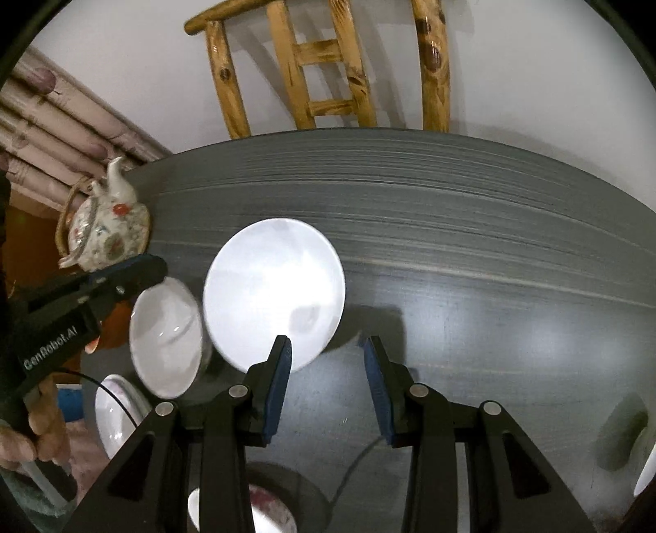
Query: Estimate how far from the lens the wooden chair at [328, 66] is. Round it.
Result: 32 cm.
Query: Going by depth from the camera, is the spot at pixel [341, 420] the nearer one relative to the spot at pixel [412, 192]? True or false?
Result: True.
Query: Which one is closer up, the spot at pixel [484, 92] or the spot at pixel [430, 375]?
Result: The spot at pixel [430, 375].
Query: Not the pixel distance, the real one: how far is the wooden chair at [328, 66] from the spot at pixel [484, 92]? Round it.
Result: 26 cm.
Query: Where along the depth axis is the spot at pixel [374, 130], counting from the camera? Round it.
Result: 23 cm.
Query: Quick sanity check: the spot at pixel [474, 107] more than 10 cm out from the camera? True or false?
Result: True.
